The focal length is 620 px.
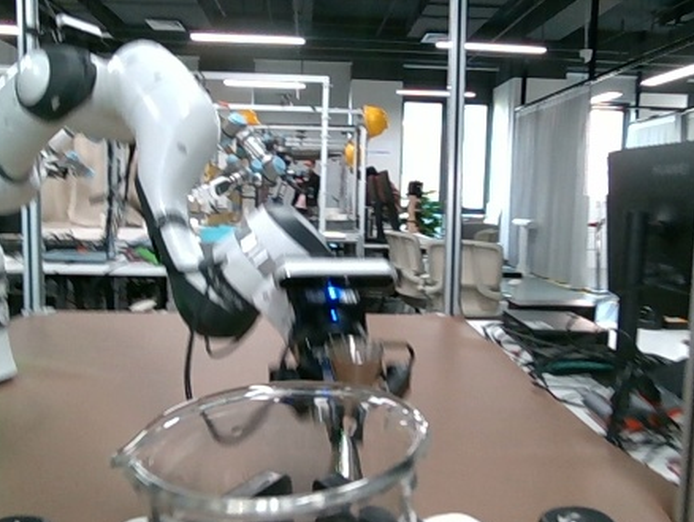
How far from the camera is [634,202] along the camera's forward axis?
120.8cm

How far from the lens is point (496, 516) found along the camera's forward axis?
65.3cm

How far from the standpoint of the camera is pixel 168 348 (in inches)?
52.28

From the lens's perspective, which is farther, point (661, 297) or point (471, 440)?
point (661, 297)

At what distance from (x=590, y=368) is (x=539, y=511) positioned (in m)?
0.60

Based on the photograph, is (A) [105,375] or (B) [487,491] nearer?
(B) [487,491]

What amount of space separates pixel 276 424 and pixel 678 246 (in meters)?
1.11

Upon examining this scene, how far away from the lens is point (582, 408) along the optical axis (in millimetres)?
1024

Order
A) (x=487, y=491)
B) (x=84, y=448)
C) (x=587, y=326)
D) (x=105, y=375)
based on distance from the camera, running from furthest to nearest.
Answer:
1. (x=587, y=326)
2. (x=105, y=375)
3. (x=84, y=448)
4. (x=487, y=491)

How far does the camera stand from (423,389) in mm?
1071

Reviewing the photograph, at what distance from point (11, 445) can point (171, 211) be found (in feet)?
1.26

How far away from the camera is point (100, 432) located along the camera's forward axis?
2.809 ft

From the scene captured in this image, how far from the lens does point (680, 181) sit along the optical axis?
3.495 feet

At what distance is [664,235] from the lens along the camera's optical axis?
1.11 meters

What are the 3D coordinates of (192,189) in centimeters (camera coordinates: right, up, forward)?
(-20.0, 9.2, 79.2)

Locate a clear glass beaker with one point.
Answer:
[273, 497]

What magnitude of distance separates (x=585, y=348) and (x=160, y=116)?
3.225 ft

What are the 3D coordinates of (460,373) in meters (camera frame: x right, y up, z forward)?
(0.217, -0.215, 1.176)
